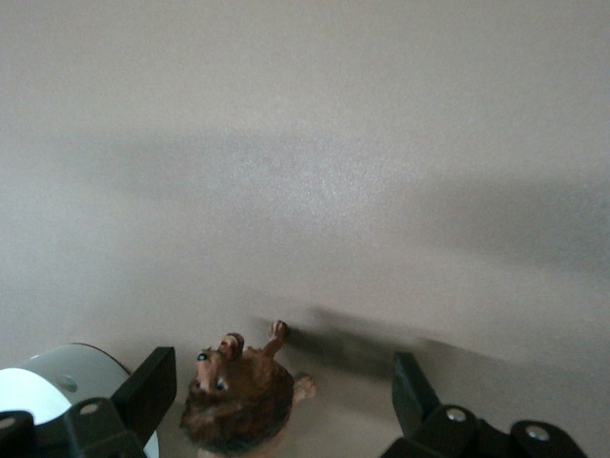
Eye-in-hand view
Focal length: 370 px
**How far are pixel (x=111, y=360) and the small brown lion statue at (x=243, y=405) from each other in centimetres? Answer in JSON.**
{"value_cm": 15.0}

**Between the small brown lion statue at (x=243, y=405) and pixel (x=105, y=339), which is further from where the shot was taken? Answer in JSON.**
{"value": "pixel (x=105, y=339)"}

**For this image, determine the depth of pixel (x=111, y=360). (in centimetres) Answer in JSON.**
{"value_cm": 22.6}

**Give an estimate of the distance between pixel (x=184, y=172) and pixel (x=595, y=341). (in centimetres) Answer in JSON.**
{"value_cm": 19.3}

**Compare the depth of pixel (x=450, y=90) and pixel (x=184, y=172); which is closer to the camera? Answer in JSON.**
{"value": "pixel (x=450, y=90)"}

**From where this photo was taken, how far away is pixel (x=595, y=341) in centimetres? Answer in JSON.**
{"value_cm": 13.5}

